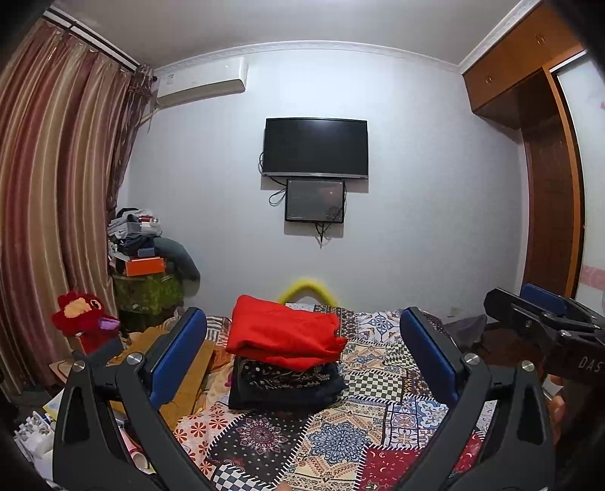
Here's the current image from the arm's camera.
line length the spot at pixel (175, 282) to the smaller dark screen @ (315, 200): 1.23 m
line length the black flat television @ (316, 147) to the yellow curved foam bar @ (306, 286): 0.99 m
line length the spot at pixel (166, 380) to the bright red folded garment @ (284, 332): 0.38 m
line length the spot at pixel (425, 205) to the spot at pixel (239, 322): 1.62 m
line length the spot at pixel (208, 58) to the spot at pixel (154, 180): 1.25 m
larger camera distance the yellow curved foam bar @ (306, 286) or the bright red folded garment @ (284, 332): the yellow curved foam bar
